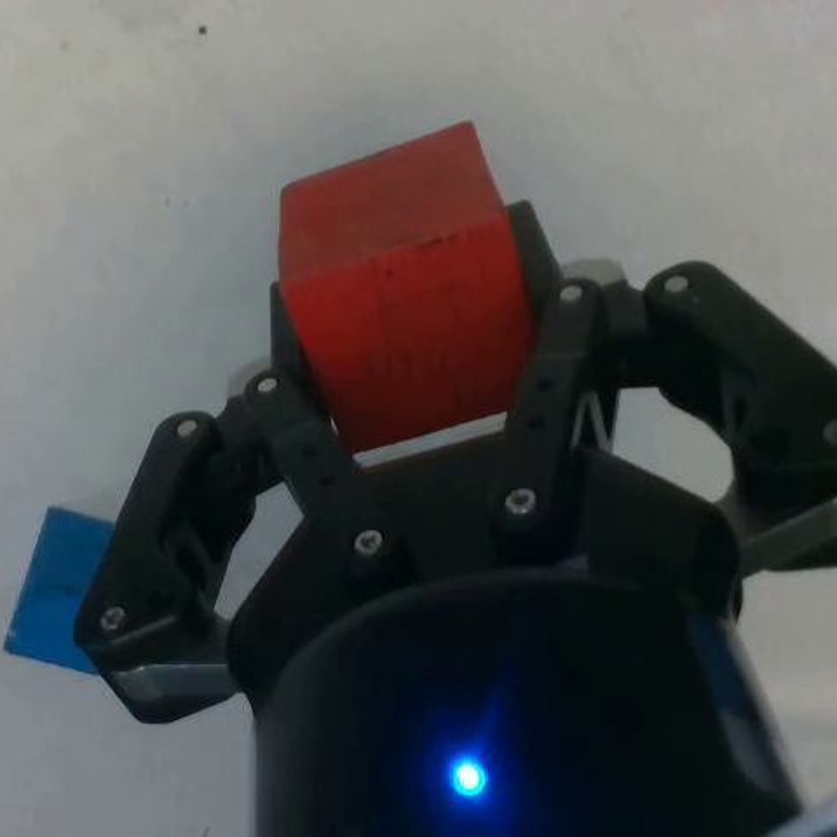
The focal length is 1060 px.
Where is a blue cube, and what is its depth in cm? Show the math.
Pixel: (60, 586)
Edge pixels: (48, 664), (85, 515)
Size in pixels = √((85 − 48)² + (664 − 515)²) = 154 px
True size ≈ 6.9 cm
Distance from the camera = focal length × true size / size in pixels = 1060 × 6.9 / 154 = 47.5 cm
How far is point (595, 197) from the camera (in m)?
0.39
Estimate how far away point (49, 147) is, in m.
0.39
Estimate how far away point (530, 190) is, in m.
0.39
